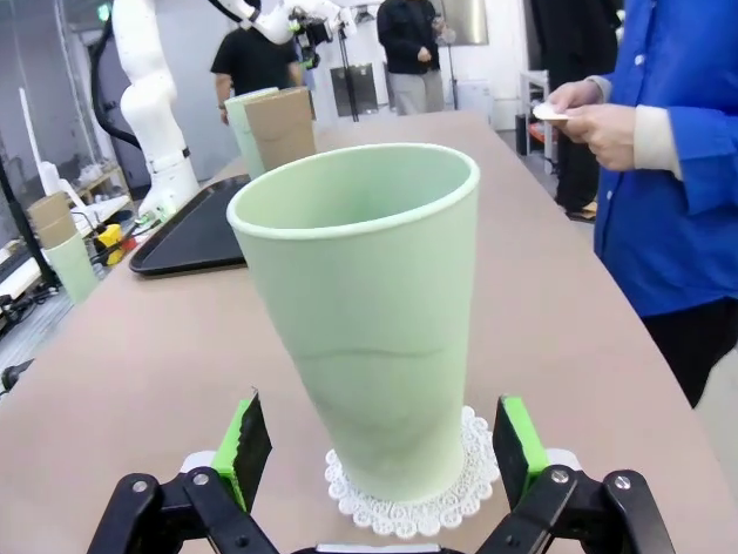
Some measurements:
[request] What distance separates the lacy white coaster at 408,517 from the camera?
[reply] 7.5 inches
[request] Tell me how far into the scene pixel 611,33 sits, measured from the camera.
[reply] 64.8 inches
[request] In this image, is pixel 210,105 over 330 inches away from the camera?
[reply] no
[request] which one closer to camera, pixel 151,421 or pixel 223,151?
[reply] pixel 151,421
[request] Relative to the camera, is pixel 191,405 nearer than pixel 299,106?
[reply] yes
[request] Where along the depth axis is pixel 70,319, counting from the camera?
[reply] 17.0 inches
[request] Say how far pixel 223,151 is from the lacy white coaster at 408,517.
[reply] 180.6 inches
